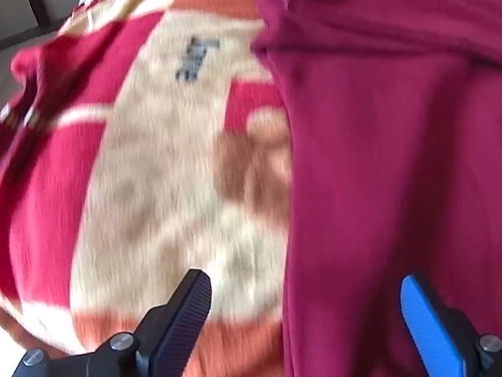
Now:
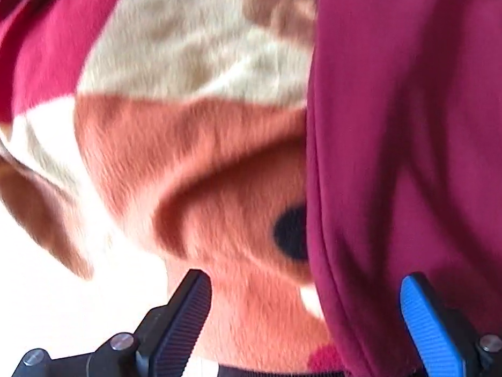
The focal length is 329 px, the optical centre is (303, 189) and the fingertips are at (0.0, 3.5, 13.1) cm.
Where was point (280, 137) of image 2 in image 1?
[258, 359]
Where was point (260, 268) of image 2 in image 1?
out of view
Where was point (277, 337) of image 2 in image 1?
out of view
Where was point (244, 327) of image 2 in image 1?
out of view
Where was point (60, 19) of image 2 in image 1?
[38, 205]
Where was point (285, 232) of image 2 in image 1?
out of view
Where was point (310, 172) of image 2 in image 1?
[287, 374]
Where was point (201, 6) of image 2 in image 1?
[171, 183]
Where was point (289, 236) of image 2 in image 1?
out of view
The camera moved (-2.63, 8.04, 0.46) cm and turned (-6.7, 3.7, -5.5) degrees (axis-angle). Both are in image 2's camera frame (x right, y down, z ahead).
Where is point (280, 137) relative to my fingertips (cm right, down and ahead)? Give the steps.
In image 1: (258, 359)
Lens distortion: too large to triangulate
Depth by eye ~ 13.8 cm
Right of the camera = (x - centre x) * depth / focal length = (280 - 303) * 13.8 / 329 = -1.0 cm
Down from the camera = (y - centre y) * depth / focal length = (137 - 189) * 13.8 / 329 = -2.2 cm
From the fingertips = (right, down, depth) - fingertips = (-1.0, -2.2, 13.8) - (0.0, 3.5, 13.1) = (-1.0, -5.7, 0.7) cm
Between the fingers? no
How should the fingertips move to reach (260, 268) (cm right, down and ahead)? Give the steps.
In image 1: out of view, so can't triangulate
Depth by eye ~ 14.6 cm
Right of the camera = (x - centre x) * depth / focal length = (260 - 303) * 14.6 / 329 = -1.9 cm
Down from the camera = (y - centre y) * depth / focal length = (268 - 189) * 14.6 / 329 = 3.5 cm
From the fingertips = (right, down, depth) - fingertips = (-1.9, 3.5, 14.6) - (0.0, 3.5, 13.1) = (-1.9, 0.0, 1.5) cm
Between the fingers? maybe
